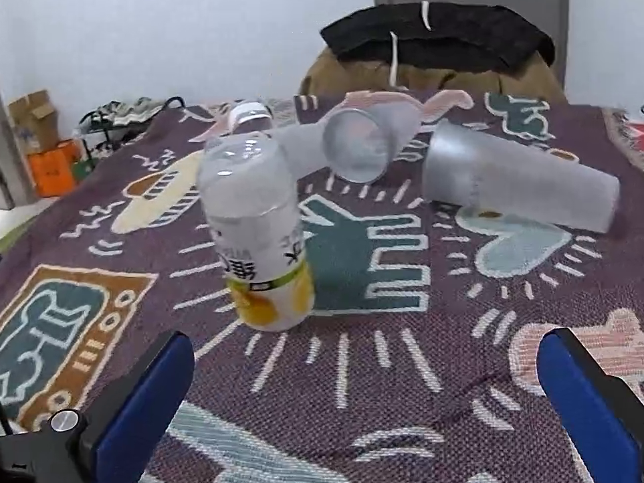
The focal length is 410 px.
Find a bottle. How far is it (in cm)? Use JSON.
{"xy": [247, 184], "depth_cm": 23.5}
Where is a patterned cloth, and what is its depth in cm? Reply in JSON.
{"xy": [403, 411], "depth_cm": 23.0}
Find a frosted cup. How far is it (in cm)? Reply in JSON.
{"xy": [470, 169], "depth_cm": 36.9}
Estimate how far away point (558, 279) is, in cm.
30.9
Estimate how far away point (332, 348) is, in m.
0.276
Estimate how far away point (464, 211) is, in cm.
40.8
